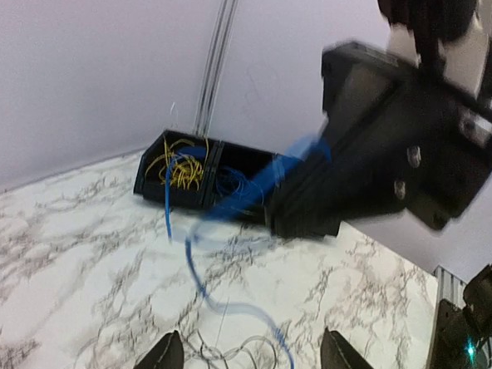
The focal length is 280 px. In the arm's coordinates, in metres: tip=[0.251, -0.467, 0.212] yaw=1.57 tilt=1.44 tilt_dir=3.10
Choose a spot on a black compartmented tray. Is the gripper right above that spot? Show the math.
Black compartmented tray: pixel (149, 186)
Spot straight below the gripper: below the picture
Gap right in the picture ≈ -0.132 m
Gap up in the picture ≈ 0.341 m
Picture right, in the arm's axes = (cos(yaw), sin(yaw)) = (cos(1.57), sin(1.57)) = (0.001, 1.000)
Picture up, in the arm's axes = (-sin(yaw), cos(yaw)) = (-1.000, 0.001)
Move = gap right × picture right + gap up × picture up = -0.132 × (0.001, 1.000) + 0.341 × (-1.000, 0.001) = (-0.341, -0.132) m
Goal = tip + move = (0.251, -0.467) + (-0.341, -0.132) = (-0.090, -0.599) m
Distance to move = √((-0.341)² + (-0.132)²) = 0.366 m
Lined up (within 0.02 m)? 0.366 ≥ 0.02, so no
